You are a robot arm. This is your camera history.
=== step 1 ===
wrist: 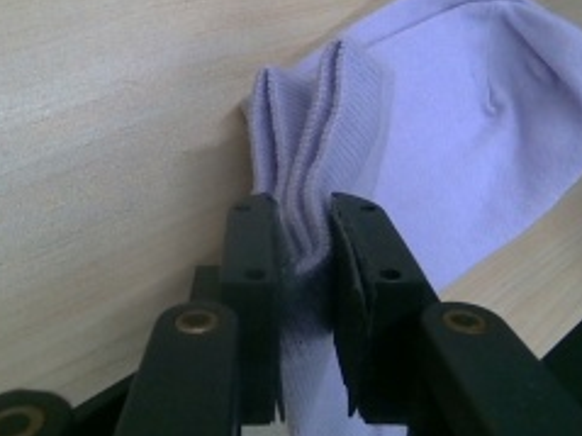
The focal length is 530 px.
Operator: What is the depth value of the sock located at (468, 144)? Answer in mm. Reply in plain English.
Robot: Depth: 193 mm.
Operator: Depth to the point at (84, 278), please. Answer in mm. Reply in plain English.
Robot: Maybe 129 mm.
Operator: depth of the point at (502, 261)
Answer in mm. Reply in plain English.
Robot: Looks like 213 mm.
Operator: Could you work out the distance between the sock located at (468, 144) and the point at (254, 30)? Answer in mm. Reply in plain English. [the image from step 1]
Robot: Just about 87 mm.
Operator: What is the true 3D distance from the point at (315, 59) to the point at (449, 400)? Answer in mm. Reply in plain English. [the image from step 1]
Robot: roughly 126 mm
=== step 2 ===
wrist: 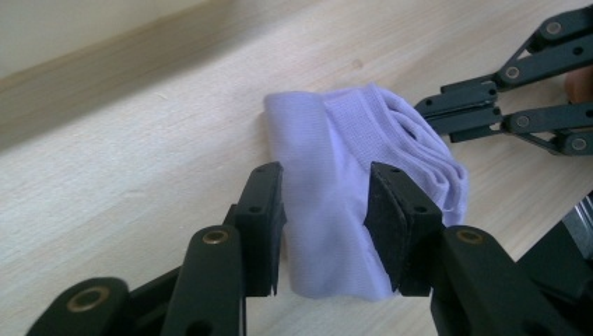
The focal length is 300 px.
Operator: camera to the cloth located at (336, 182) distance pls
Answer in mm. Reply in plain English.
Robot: Maybe 117 mm.
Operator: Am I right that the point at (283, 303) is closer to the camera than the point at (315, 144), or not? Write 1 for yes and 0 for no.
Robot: 0
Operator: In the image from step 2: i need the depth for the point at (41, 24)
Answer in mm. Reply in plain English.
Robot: The depth is 98 mm.
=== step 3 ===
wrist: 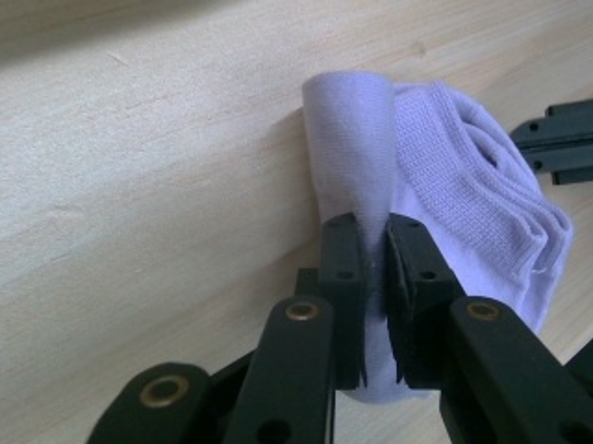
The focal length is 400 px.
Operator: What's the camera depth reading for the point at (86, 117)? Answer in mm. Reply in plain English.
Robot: 111 mm, roughly.
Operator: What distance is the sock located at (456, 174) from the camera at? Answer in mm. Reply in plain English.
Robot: 112 mm or so.
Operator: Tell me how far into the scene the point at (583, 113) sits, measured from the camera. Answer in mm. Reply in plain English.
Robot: Looks like 152 mm.
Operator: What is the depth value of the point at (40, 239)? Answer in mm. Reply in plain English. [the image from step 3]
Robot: About 108 mm from the camera.
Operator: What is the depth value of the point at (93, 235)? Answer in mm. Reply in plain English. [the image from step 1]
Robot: I'd say 131 mm.
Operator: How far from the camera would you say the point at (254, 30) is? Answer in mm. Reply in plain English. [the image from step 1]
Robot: Looks like 162 mm.
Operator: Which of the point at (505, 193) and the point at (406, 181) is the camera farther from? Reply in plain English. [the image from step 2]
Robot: The point at (505, 193) sits farther back.
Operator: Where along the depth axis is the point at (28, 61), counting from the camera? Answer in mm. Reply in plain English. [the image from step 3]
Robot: 107 mm.
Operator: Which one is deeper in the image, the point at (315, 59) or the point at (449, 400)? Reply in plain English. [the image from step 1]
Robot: The point at (315, 59), by depth.
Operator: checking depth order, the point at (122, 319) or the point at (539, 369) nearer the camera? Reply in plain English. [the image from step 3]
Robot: That would be the point at (539, 369).
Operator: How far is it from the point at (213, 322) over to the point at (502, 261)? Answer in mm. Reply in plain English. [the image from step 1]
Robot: 169 mm or so.
